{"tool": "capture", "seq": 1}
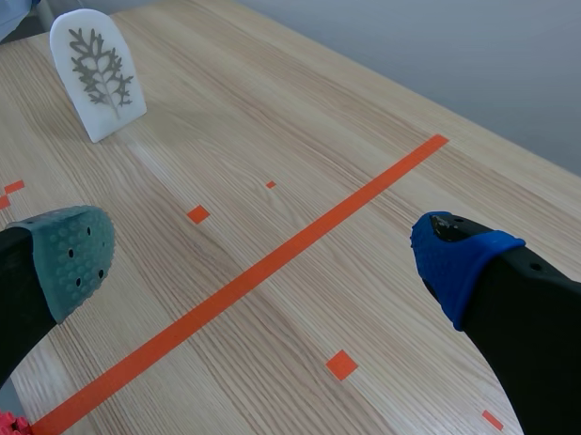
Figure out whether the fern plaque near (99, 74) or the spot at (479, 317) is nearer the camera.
The spot at (479, 317).

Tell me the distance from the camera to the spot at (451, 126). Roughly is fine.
507 millimeters.

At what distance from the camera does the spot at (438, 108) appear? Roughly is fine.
536 millimeters.

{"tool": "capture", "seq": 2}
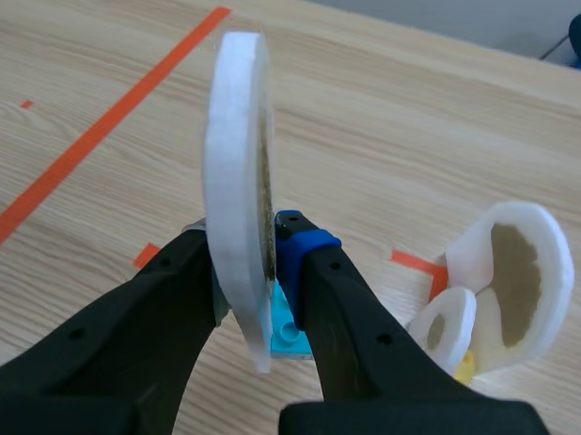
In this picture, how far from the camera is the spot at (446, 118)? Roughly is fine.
355 millimeters.

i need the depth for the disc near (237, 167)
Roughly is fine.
72 millimeters.

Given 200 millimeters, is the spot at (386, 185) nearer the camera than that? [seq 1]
No.

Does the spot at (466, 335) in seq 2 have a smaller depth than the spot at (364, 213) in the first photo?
Yes.

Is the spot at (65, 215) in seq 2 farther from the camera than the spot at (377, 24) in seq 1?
No.

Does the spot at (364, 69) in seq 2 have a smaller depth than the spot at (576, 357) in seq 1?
No.

